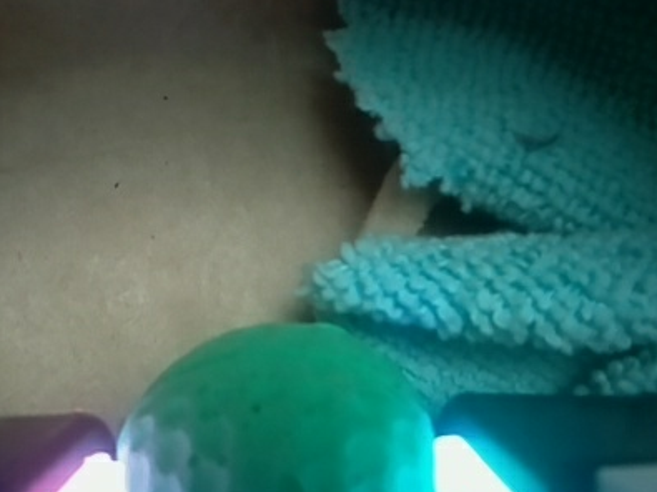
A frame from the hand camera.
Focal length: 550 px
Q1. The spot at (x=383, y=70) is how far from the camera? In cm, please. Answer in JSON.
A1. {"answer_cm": 7}

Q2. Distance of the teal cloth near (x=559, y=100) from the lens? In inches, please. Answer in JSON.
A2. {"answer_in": 3}

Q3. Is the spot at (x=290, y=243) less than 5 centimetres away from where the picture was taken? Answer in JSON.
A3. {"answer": false}

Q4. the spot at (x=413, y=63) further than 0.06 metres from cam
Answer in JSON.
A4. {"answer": true}

